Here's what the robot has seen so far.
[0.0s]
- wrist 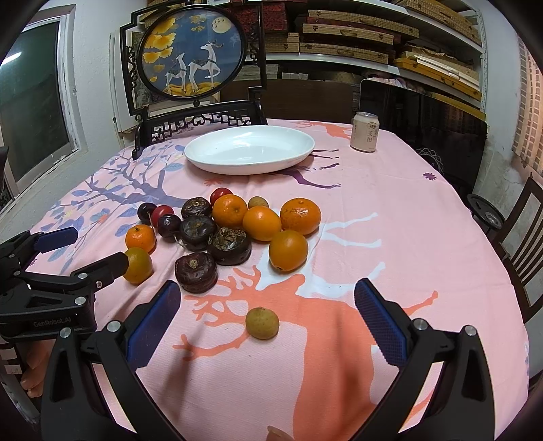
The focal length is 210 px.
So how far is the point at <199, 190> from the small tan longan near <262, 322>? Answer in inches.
9.2 inches.
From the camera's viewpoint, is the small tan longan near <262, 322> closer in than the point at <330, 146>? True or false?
True.
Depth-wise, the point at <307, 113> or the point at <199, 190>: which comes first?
The point at <199, 190>.
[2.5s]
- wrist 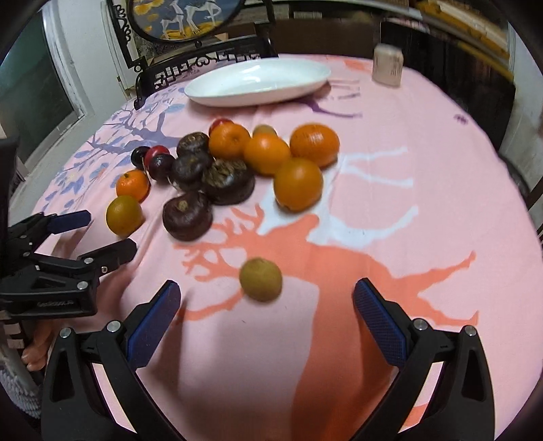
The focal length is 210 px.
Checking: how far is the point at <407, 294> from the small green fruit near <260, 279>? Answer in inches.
3.6 inches.
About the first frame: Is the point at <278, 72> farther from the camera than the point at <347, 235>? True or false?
True.
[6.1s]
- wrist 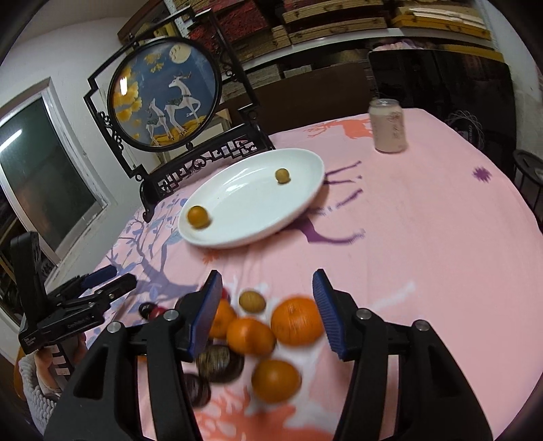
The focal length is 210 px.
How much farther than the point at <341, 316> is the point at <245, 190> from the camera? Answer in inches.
12.1 inches.
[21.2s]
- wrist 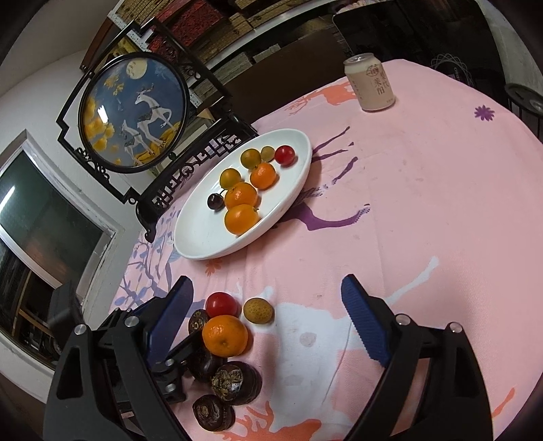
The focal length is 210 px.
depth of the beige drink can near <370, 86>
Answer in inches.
9.2 inches.
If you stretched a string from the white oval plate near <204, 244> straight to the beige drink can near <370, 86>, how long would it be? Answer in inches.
13.5 inches.
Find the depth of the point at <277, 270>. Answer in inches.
8.0 inches.
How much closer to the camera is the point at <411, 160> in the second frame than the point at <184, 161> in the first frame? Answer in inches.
8.5 inches.
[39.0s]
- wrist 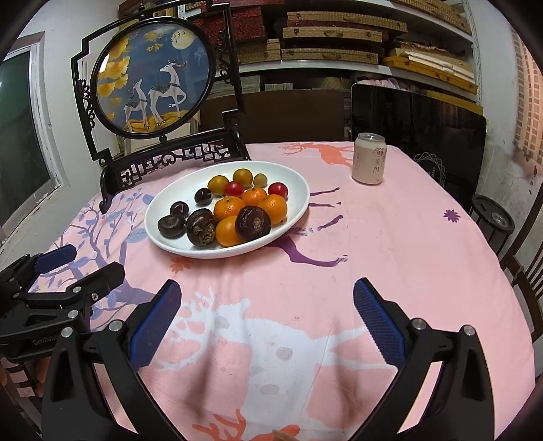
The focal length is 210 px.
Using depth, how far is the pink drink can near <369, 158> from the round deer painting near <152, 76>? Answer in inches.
19.0 inches.
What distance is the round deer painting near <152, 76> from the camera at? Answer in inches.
12.8 inches.
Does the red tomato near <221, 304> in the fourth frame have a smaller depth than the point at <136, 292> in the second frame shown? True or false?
False.
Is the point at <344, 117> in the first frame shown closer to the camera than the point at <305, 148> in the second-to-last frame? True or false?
False.
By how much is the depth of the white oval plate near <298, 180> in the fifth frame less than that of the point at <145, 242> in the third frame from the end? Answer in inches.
2.9 inches.
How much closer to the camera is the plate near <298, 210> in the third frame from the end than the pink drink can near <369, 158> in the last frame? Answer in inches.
3.6 inches.
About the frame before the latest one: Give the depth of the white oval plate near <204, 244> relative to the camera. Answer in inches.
11.6 inches.
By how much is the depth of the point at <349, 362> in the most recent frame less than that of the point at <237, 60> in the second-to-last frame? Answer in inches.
29.3 inches.
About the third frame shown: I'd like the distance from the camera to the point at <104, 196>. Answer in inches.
42.5 inches.
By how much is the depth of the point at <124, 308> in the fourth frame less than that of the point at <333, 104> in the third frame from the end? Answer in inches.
22.0 inches.
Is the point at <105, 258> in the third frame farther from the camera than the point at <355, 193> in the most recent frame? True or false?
True.
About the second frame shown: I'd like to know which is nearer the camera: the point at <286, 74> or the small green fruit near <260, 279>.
The small green fruit near <260, 279>.
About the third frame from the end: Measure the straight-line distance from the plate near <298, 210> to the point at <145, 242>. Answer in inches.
13.8 inches.
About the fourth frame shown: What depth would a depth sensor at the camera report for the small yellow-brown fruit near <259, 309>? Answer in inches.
6.5 inches.
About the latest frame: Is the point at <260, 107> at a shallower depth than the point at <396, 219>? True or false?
False.
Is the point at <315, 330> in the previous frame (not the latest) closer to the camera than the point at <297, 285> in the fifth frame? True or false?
True.
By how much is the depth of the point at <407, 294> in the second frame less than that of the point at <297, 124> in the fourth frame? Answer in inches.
11.2 inches.
